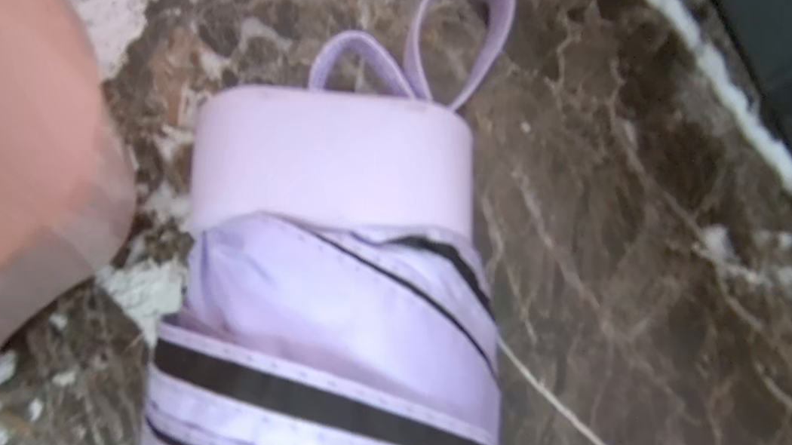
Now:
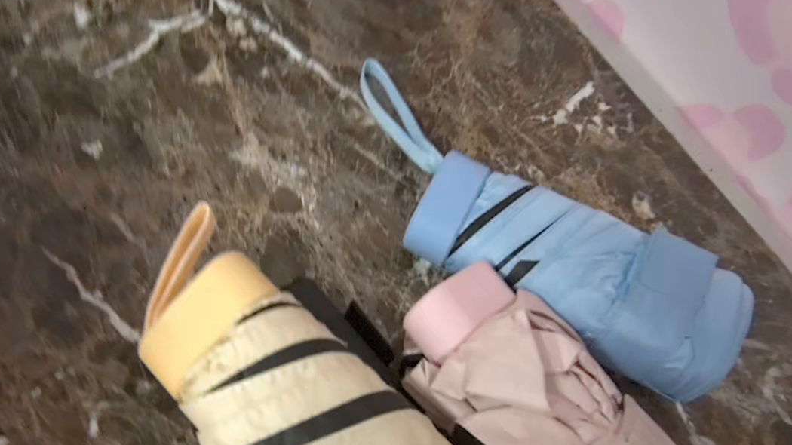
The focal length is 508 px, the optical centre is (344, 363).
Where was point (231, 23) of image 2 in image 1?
out of view
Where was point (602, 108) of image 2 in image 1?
out of view
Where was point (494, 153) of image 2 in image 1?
out of view
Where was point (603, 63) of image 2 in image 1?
out of view
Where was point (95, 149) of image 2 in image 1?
out of view
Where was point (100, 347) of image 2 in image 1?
out of view
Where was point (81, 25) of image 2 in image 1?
out of view
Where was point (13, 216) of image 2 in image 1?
out of view
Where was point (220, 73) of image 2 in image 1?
out of view
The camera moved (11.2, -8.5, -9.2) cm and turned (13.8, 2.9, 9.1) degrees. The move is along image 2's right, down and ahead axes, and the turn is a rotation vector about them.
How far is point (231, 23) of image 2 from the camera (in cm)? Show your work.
Same point in image 1: out of view, so can't triangulate
Depth by eye ~ 29.4 cm
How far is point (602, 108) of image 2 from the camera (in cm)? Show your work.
Same point in image 1: out of view, so can't triangulate
Depth by eye ~ 30.3 cm
